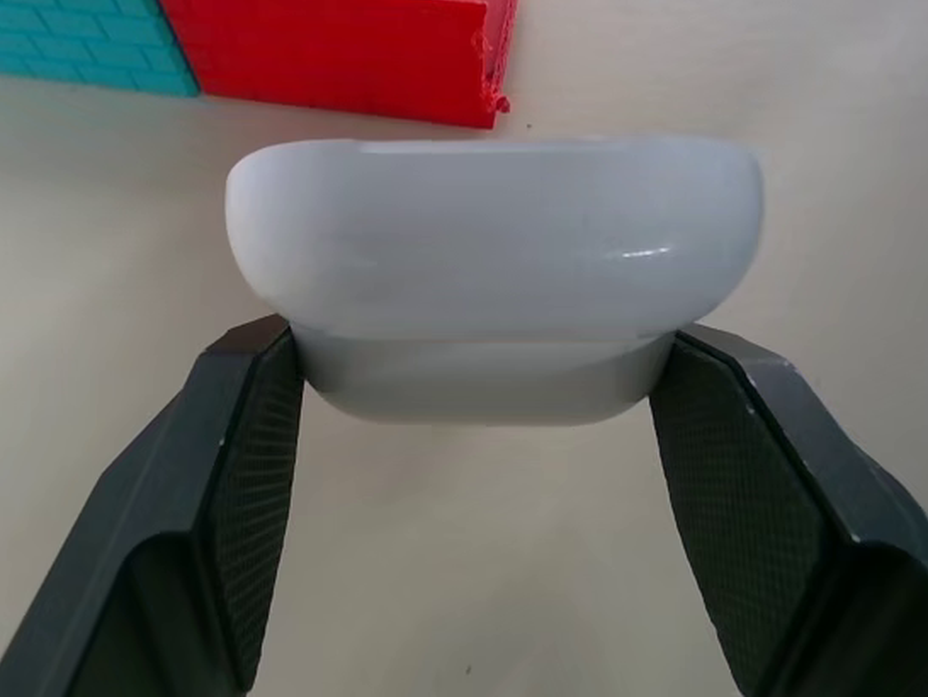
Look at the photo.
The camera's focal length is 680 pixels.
A grasp on the white case requires a jaw opening of about 2.1 in.
